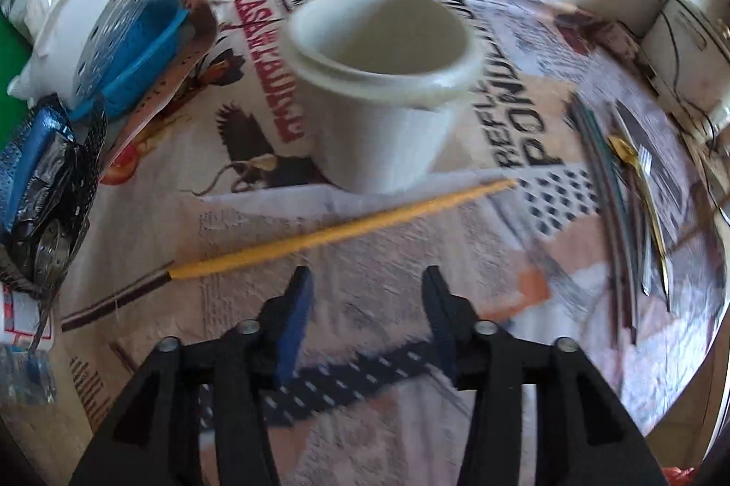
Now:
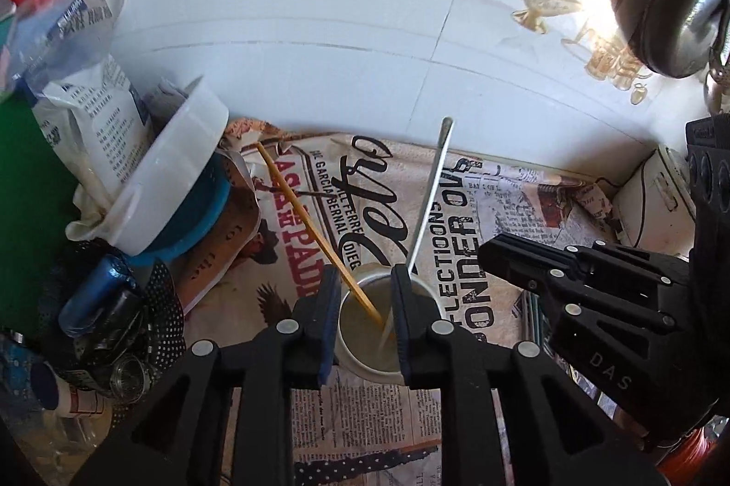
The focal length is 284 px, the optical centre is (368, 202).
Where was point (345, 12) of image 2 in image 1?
out of view
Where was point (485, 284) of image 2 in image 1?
[521, 87]
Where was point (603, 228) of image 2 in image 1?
[634, 73]
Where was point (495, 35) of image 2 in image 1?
out of view
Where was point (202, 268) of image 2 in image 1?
[149, 99]
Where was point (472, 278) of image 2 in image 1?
[503, 79]
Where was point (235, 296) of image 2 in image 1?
[189, 127]
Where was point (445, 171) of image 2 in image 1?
out of view
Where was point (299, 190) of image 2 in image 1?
[272, 18]
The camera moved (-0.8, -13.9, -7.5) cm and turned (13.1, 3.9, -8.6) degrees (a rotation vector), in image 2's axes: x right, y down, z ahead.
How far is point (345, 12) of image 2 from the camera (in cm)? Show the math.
In image 1: out of view, so can't triangulate
Estimated depth ≈ 23.6 cm
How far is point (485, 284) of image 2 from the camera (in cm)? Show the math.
In image 1: (521, 87)
Lens distortion: too large to triangulate
Estimated depth ≈ 33.0 cm
